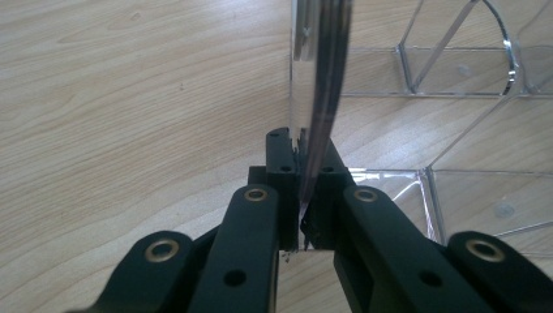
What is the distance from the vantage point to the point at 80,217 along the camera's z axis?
0.532ft

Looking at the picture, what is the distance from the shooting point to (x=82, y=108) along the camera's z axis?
19.4 cm

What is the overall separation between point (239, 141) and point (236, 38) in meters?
0.091

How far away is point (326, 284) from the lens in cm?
14.4

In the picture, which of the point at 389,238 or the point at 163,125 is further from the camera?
the point at 163,125

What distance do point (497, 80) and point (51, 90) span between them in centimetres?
31.6

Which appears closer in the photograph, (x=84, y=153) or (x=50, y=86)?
(x=84, y=153)

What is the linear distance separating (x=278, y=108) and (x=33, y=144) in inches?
6.39

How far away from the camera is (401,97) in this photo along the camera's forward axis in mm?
192

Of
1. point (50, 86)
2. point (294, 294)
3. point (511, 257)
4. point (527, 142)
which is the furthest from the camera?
point (50, 86)

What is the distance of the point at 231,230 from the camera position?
0.065 meters

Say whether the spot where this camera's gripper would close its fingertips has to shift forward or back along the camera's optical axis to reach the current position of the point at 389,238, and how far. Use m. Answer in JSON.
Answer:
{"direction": "back", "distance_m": 0.052}

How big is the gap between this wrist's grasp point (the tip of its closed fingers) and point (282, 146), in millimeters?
17

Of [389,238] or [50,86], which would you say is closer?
[389,238]

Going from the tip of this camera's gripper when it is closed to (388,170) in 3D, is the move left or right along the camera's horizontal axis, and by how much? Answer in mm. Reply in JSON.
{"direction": "right", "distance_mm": 57}

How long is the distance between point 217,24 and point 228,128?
9.9 centimetres

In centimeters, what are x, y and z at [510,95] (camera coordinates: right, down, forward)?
(15.8, -4.1, 19.0)

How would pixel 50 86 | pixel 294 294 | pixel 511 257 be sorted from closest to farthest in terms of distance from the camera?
pixel 511 257, pixel 294 294, pixel 50 86

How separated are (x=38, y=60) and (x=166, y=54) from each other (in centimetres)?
9.8

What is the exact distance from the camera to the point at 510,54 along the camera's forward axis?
20.5cm

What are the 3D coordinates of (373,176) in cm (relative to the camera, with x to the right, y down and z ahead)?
(5.8, 1.2, 16.8)

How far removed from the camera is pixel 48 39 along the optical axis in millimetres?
224

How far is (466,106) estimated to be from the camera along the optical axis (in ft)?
0.615

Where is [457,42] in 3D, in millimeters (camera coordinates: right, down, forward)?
(136, -86, 212)

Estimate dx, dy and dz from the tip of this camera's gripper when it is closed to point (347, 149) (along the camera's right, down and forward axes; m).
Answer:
(0.035, -0.012, 0.063)

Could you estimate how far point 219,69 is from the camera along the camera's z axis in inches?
8.11

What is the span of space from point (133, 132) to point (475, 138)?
21.9cm
